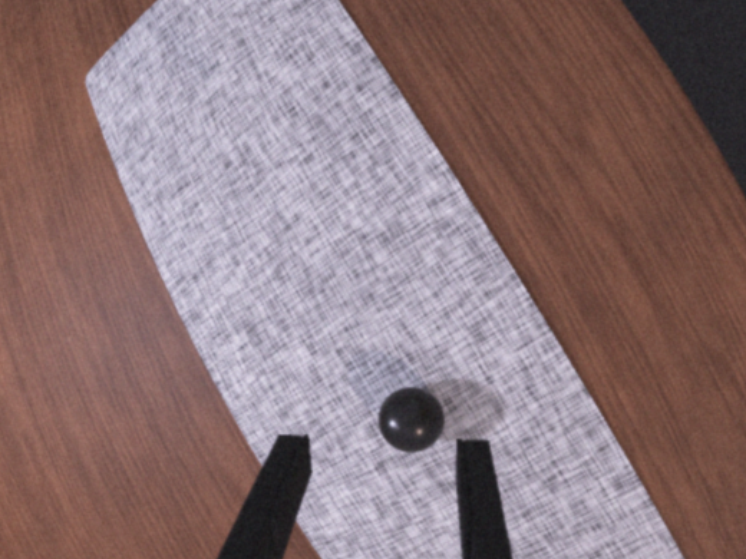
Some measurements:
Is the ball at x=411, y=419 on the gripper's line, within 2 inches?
no
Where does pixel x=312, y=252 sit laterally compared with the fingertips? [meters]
left: 0.066
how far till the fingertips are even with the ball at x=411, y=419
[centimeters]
17.0
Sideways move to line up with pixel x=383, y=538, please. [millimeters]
left: 21
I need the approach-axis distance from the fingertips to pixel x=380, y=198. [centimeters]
23.6
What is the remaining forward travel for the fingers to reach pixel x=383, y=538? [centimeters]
19.6
